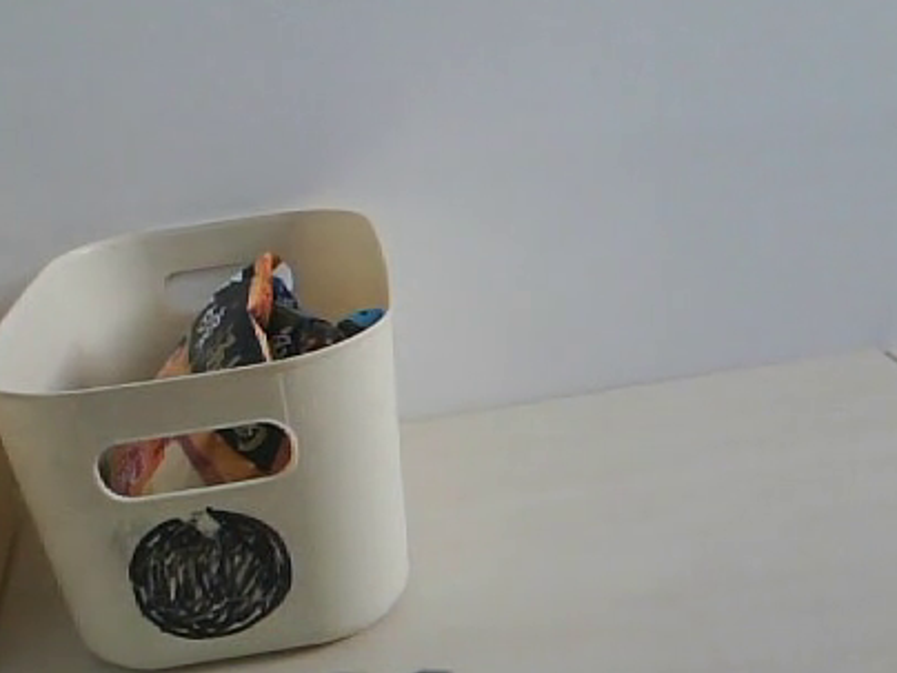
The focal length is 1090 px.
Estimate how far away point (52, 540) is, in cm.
46.5
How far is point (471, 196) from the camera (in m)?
0.63
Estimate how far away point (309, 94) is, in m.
0.60
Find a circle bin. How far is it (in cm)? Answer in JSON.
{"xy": [318, 485], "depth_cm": 44.7}
